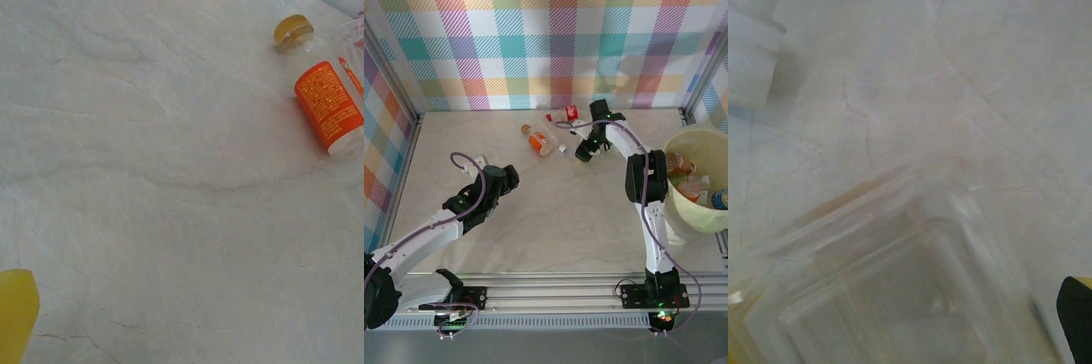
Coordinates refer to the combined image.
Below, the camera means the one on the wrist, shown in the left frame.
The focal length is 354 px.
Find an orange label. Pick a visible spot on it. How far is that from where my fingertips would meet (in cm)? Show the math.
Where the fingertips would meet: pixel (213, 288), depth ≈ 9.3 cm
Orange label: pixel (330, 105), depth ≈ 32.8 cm
Forward = object depth - fingertip depth = 32.8 - 9.3 = 23.5 cm
Right of the fingertips ≈ 11.1 cm
Down from the fingertips ≈ -8.1 cm
Total distance = √(forward² + right² + down²) = √(23.5² + 11.1² + (-8.1)²) = 27.2 cm
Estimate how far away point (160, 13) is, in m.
0.36
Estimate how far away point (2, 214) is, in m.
0.23
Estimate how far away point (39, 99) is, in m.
0.28
